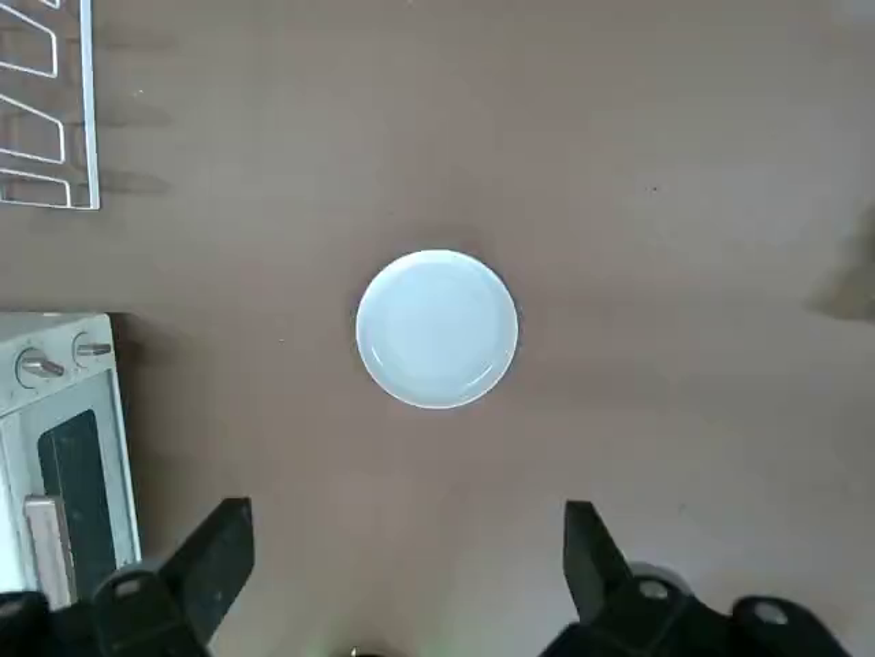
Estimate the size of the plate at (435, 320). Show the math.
Actual size ≈ 18.6 cm
Opposite edges: (356, 329), (517, 329)
Size in the image = 517 - 356 = 161 px
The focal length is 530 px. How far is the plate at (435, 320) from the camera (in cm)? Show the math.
Depth = focal length × actual size / size in the image = 530 × 18.6 / 161 = 61.2 cm
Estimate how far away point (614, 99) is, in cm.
57.8
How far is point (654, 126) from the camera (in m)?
0.583
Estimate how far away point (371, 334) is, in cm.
62.0
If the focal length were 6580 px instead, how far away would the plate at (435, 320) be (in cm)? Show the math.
Depth = focal length × actual size / size in the image = 6580 × 18.6 / 161 = 760.2 cm
